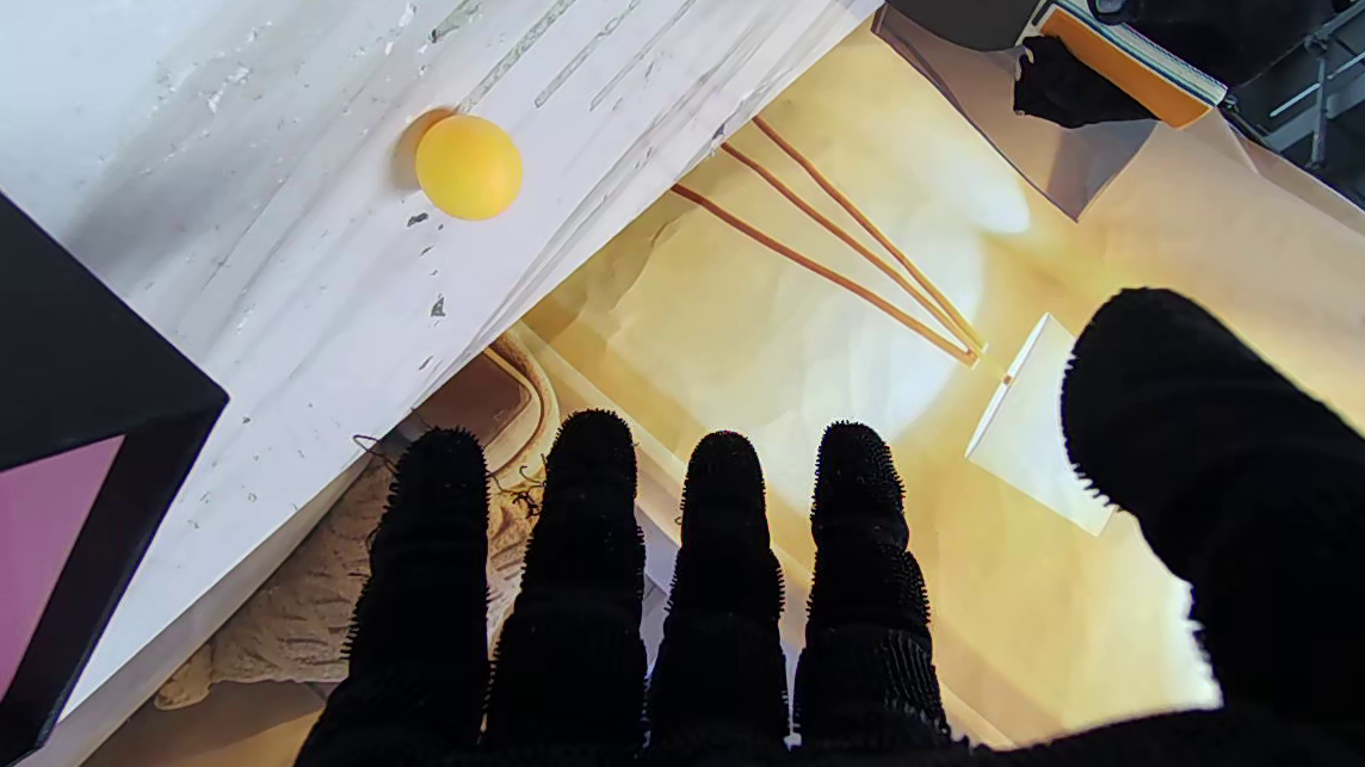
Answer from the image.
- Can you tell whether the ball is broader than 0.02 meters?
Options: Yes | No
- Yes
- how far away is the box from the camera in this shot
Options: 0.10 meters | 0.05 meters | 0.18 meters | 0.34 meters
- 0.10 meters
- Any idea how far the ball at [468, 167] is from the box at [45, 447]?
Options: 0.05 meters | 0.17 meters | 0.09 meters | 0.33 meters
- 0.17 meters
